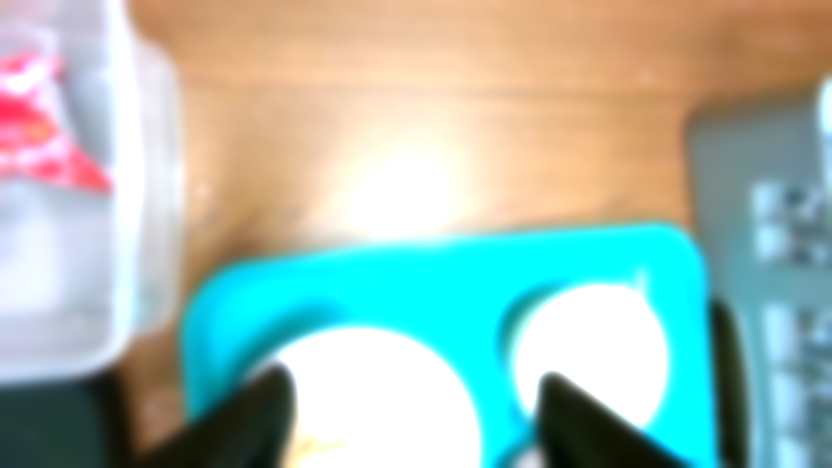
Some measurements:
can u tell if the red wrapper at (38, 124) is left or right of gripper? left
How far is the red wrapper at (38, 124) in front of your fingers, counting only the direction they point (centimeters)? around 16 cm
